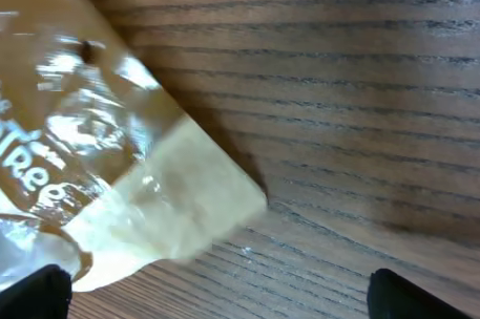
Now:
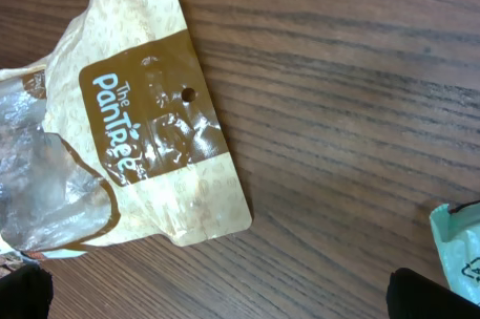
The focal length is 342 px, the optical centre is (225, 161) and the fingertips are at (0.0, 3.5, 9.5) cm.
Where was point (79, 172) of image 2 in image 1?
[3, 225]
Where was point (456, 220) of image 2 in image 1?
out of view
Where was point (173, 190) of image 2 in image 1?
[136, 201]
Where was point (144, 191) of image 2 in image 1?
[98, 217]
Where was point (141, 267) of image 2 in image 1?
[135, 308]
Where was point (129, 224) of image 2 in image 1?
[108, 261]
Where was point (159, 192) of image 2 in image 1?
[118, 211]
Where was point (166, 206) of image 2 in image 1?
[138, 223]
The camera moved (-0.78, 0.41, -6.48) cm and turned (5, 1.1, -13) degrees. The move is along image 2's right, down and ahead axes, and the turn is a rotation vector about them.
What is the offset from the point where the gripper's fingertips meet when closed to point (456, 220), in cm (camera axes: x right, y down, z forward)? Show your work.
Match in image 1: out of view, so can't triangulate
Depth: about 14.2 cm
Right of the camera = (x - centre x) * depth / focal length = (456 - 225) * 14.2 / 342 = 9.6 cm
Down from the camera = (y - centre y) * depth / focal length = (220 - 161) * 14.2 / 342 = 2.4 cm
From the fingertips = (right, down, depth) - fingertips = (9.6, 2.4, 14.2) - (0.0, 3.5, 9.5) = (9.6, -1.1, 4.7) cm
If I closed now, would that point be between the fingertips? no
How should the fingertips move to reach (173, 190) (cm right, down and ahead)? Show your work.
Match in image 1: (136, 201)
Lens distortion: small
With the camera's turn undone = (136, 201) rotated by (-5, -1.1, 13) degrees = (118, 209)
Shift in x = 118 - 173 = -55 px
Pixels from centre = 118 - 225 = -107 px
Depth = (focal length * move right - pixels from centre * move ahead) / shift = (342 * (-0.78) - (-107) * (-6.48)) / (-55) = (-266.76 - 693.36) / (-55) = -960.12 / (-55) = 17.5 cm
Right of the camera = (x - centre x) * depth / focal length = (173 - 225) * 17.5 / 342 = -2.7 cm
Down from the camera = (y - centre y) * depth / focal length = (190 - 161) * 17.5 / 342 = 1.5 cm
From the fingertips = (right, down, depth) - fingertips = (-2.7, 1.5, 17.5) - (0.0, 3.5, 9.5) = (-2.7, -2.0, 8.0) cm
If I closed now, would that point be between the fingertips? no
